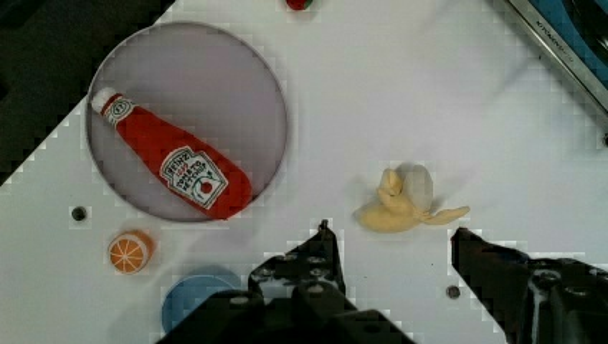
[request] How far into the scene is point (x=297, y=145), counting from the camera?
[reply] Roughly 22.1 inches.
[request] Could you figure out which of point (x=198, y=192) and point (x=313, y=25) is farther away?
[reply] It would be point (x=313, y=25).
[request] Checking: how far is point (x=198, y=192) from point (x=304, y=162)?
[reply] It comes to 5.6 inches.
[request] Point (x=495, y=75) to point (x=297, y=145), how far?
[reply] Somewhere around 10.5 inches.
[request] Range to point (x=387, y=35)?
[reply] Around 22.3 inches.
[request] Is point (x=495, y=75) out past 11 inches from the camera?
[reply] Yes.
[request] Point (x=304, y=162) is how far from the camera?
[reply] About 22.1 inches.
